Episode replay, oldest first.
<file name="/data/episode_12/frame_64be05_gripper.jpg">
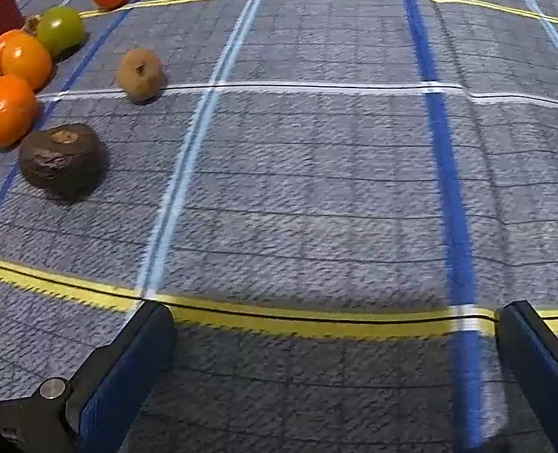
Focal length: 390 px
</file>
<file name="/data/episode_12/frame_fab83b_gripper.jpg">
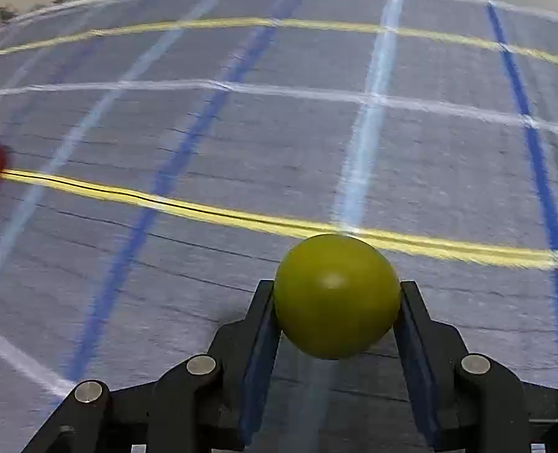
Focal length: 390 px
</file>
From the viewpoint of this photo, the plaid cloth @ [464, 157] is 19.1 centimeters away.
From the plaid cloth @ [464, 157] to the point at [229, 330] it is 16.2 centimeters.
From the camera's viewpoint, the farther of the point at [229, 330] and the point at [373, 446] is the point at [373, 446].
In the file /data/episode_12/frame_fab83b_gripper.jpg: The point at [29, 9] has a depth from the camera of 118.1 centimeters.
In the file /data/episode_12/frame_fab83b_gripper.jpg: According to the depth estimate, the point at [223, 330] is 9.6 centimeters from the camera.
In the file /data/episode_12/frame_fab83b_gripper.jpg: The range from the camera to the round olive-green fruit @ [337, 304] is 9.8 centimeters.
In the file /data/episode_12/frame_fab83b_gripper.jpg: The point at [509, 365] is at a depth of 12.5 centimeters.
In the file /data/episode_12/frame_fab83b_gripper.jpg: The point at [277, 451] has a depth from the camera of 12.3 centimeters.
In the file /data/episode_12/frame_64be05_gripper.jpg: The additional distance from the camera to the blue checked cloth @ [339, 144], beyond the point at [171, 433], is 4.8 centimeters.
